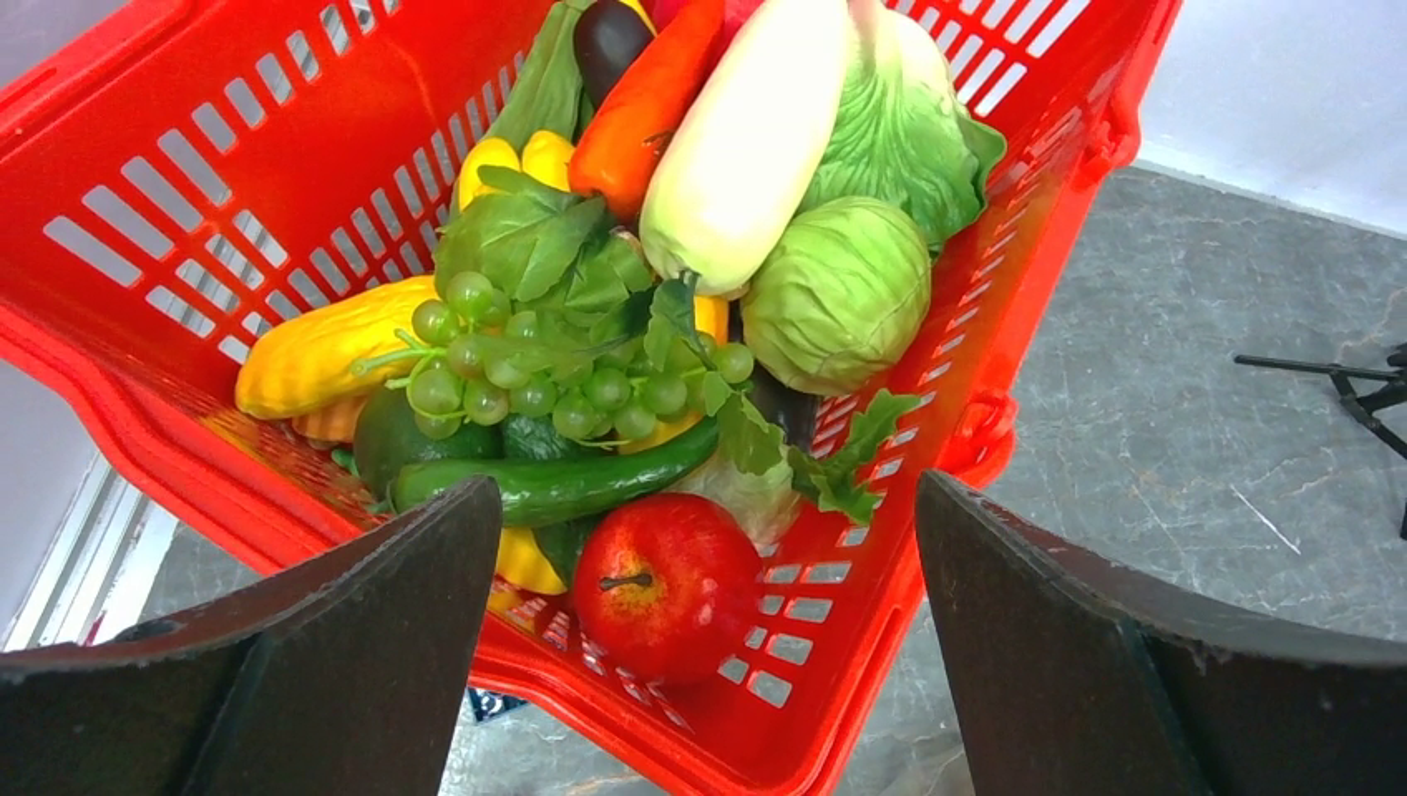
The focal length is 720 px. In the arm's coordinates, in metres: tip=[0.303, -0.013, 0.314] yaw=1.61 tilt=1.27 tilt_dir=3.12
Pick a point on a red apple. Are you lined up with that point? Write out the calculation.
Red apple: pixel (664, 581)
Spot straight below the gripper: (640, 580)
Gap right in the picture ≈ 0.008 m
Gap up in the picture ≈ -0.001 m
Picture right, in the arm's axes = (cos(yaw), sin(yaw)) = (cos(1.61), sin(1.61)) = (-0.039, 0.999)
Picture up, in the arm's axes = (-sin(yaw), cos(yaw)) = (-0.999, -0.039)
Move = gap right * picture right + gap up * picture up = 0.008 * (-0.039, 0.999) + (-0.001) * (-0.999, -0.039) = (0.001, 0.008) m
Target = tip + move = (0.303, -0.013) + (0.001, 0.008) = (0.304, -0.005) m
Length of the move = sqrt(0.001^2 + 0.008^2) = 0.008 m
Lined up (within 0.02 m)? 0.008 < 0.02, so yes
